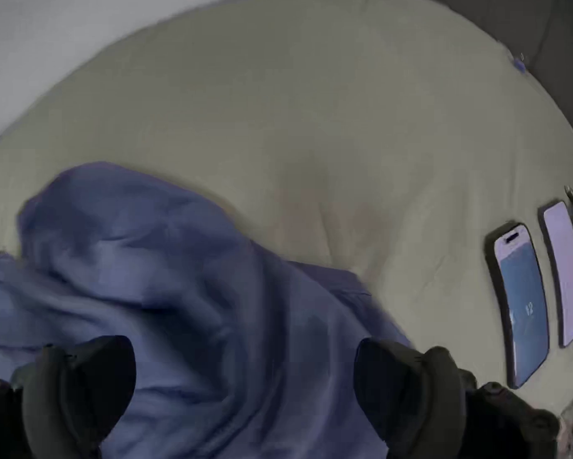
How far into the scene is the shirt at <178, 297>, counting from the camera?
18.4 cm from the camera.

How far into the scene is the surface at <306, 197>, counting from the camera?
18.6 cm from the camera.

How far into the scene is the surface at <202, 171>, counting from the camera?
20.5 cm from the camera.

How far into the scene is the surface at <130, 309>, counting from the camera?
18.1 cm from the camera.

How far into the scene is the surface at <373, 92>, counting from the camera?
22.3 cm from the camera.

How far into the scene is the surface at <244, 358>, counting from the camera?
16.0 cm from the camera.

